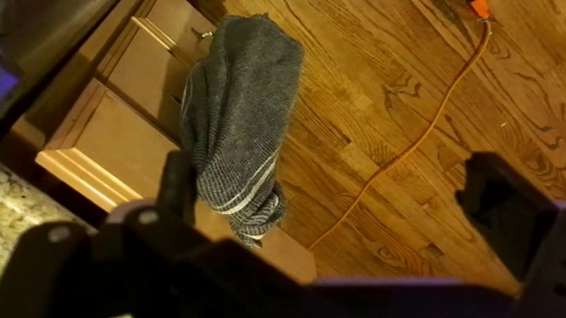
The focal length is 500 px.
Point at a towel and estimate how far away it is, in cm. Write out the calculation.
Location: (241, 115)
Edge pixels: (181, 121), (285, 134)
Span in pixels = sqrt((285 - 181)**2 + (134 - 121)**2) = 105 px
Real span ~ 12.2 cm
Depth = focal length * real span / span in pixels = 500 * 12.2 / 105 = 58.1 cm
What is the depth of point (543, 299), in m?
0.08
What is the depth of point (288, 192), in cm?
146.4
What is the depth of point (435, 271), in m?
1.61
